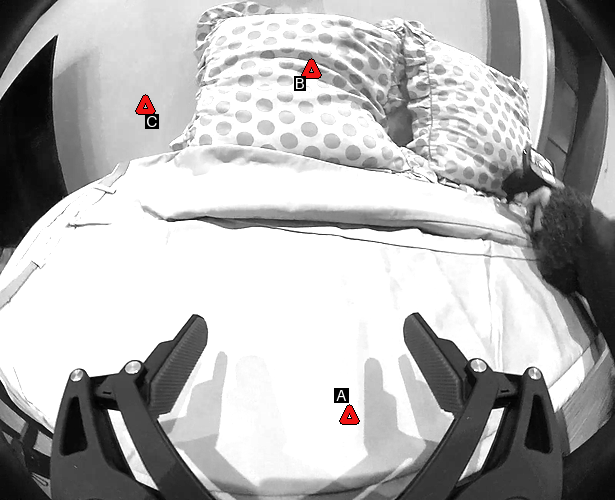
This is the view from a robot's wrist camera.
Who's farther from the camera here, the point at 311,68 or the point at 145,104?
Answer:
the point at 145,104
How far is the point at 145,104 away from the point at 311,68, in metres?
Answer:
approximately 0.471 m
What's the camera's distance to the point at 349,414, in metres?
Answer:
approximately 0.102 m
